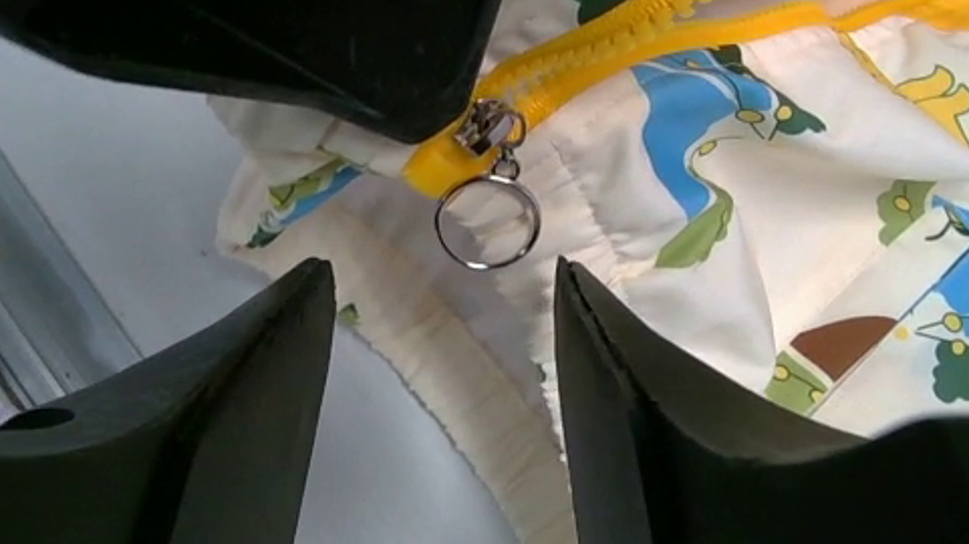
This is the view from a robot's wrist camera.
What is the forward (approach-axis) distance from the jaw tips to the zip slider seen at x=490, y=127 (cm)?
1.6 centimeters

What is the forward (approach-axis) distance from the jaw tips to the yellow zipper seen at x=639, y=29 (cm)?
1.9 centimeters

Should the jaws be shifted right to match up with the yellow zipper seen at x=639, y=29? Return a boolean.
true

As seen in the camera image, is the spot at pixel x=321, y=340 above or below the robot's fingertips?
below

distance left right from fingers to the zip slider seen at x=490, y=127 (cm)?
right 0.9 centimeters

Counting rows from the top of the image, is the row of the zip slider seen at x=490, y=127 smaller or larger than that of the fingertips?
smaller

